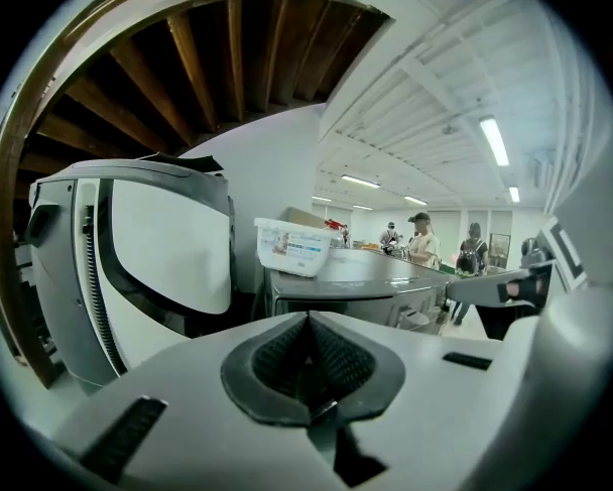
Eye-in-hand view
Depth-wise, point [445, 231] exceeds point [193, 196] by 4.34 m.
From the camera's viewpoint, the farther of point [201, 334] and point [340, 336] is point [201, 334].
The vector from point [193, 196] to point [171, 259] has a length of 0.14 m.
The distance from the camera to point [373, 129] minus the distance to point [171, 259] comes out to 1.68 m.
